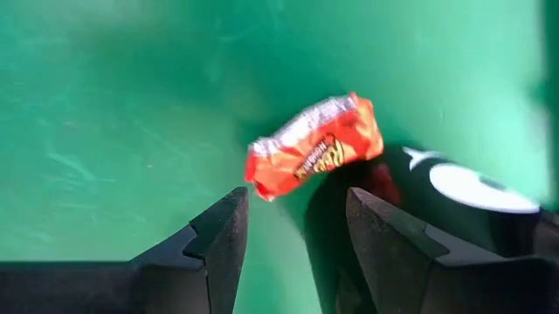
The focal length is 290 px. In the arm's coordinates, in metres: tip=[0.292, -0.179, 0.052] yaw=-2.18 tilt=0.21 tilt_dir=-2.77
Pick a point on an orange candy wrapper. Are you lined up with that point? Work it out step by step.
Orange candy wrapper: at (330, 138)
Going straight down, the gripper lands at: (288, 164)
Offset right in the picture ≈ 0.023 m
Offset up in the picture ≈ 0.009 m
Picture right, in the arm's axes = (cos(yaw), sin(yaw)) = (cos(-2.18), sin(-2.18)) = (-0.572, -0.820)
Picture up, in the arm's axes = (-sin(yaw), cos(yaw)) = (0.820, -0.572)
Move = offset right * picture right + offset up * picture up = 0.023 * (-0.572, -0.820) + 0.009 * (0.820, -0.572) = (-0.006, -0.024) m
New position = tip + move = (0.292, -0.179) + (-0.006, -0.024) = (0.286, -0.203) m
Distance to move = sqrt((-0.006)^2 + (-0.024)^2) = 0.025 m
Lined up (within 0.02 m)? 0.025 >= 0.02, so no
